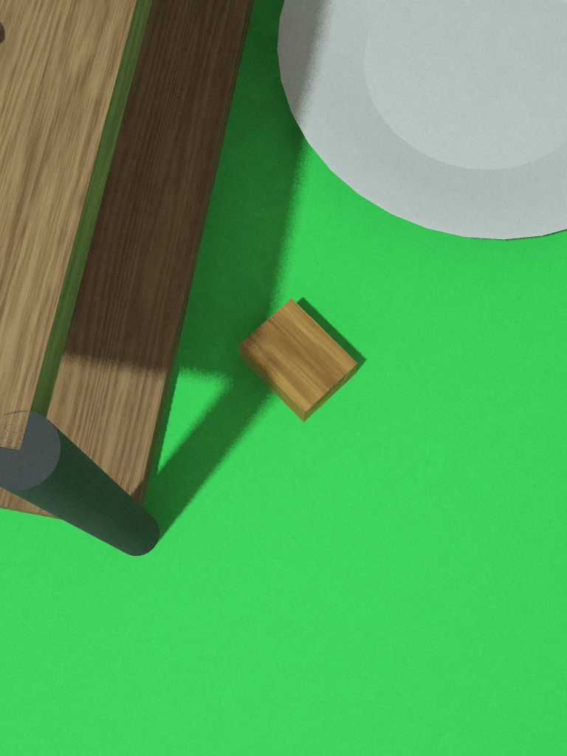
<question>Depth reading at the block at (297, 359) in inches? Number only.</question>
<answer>17.8</answer>
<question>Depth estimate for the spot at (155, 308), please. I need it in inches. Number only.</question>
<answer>18.3</answer>
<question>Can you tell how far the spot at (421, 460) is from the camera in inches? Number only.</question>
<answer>18.2</answer>
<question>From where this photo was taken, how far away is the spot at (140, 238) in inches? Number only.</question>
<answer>18.7</answer>
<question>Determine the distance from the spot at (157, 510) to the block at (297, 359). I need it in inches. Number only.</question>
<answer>3.9</answer>
